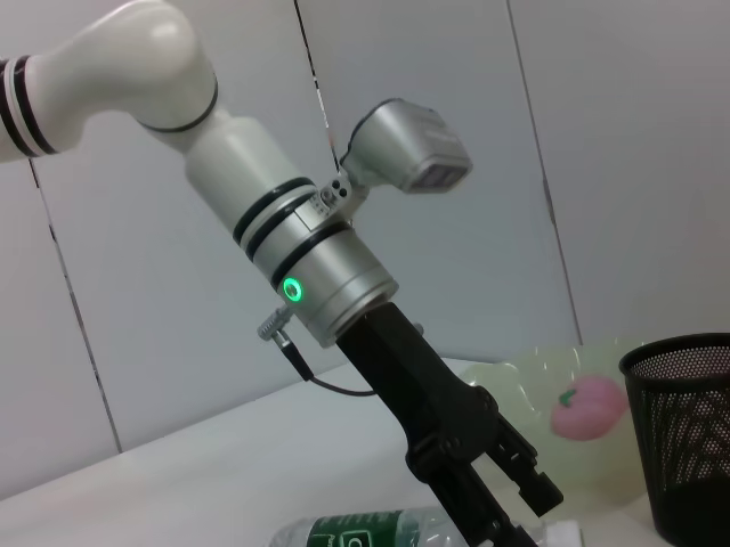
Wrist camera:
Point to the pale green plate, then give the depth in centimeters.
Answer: column 530, row 382, 64.5cm
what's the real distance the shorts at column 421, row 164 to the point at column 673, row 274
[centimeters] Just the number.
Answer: can't see any shorts
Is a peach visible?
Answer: yes
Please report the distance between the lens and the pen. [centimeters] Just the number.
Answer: not visible
